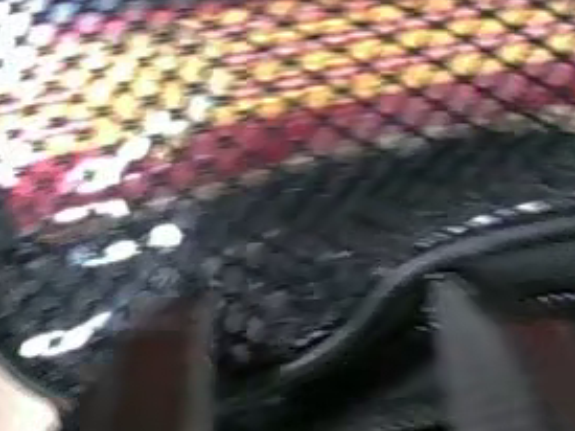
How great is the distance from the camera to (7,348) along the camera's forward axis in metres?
0.110

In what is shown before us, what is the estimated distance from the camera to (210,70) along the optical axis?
11.4cm

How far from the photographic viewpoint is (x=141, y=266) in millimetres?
107

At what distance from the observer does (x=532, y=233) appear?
102mm

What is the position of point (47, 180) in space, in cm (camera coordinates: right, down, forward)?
(-3.4, -0.5, 11.4)

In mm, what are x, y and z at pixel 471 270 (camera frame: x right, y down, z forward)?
(23, 7, 104)

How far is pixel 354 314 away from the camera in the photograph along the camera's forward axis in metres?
0.106

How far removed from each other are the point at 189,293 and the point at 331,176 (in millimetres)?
24

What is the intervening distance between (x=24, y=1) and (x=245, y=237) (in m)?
0.050

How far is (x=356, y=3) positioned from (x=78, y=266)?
5.3cm

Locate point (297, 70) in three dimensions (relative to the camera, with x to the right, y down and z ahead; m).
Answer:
(0.001, -0.020, 0.114)

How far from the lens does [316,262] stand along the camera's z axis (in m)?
0.106

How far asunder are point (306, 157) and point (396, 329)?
2.5cm

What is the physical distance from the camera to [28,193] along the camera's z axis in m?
0.114

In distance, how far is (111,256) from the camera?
0.358ft

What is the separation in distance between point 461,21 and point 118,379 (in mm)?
71

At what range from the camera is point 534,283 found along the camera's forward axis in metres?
0.103
